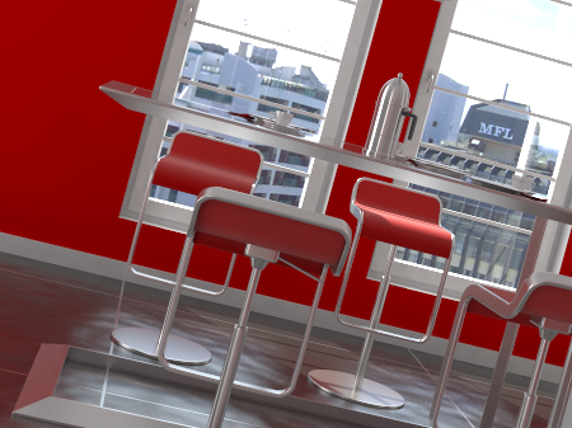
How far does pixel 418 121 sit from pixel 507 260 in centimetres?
91

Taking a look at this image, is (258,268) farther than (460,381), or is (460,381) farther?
(460,381)

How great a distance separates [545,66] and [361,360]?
212cm

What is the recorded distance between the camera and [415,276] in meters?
6.00

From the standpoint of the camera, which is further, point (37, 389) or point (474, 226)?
point (474, 226)

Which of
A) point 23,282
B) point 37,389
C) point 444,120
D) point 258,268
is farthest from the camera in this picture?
point 444,120

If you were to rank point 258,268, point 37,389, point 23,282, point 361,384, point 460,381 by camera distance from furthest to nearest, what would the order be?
1. point 460,381
2. point 23,282
3. point 361,384
4. point 37,389
5. point 258,268

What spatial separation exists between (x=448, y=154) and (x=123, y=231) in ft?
5.68

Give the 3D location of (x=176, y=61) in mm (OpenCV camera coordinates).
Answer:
(-559, -776, 5714)

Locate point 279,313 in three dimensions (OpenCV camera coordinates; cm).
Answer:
(-3, 50, 582)

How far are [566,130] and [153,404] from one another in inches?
122

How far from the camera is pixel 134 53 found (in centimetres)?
558

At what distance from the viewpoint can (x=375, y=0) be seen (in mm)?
5798

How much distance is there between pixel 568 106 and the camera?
598 cm

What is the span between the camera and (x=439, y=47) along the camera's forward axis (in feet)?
19.2

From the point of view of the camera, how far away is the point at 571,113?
5.99 meters

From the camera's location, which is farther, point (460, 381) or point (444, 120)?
point (444, 120)

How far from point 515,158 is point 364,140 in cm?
86

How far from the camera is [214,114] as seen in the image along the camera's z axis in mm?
3423

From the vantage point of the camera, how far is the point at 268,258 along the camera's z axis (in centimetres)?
300

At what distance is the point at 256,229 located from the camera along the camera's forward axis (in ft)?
9.32

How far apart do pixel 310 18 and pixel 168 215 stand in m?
1.25

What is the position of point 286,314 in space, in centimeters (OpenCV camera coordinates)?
(1, 51, 582)
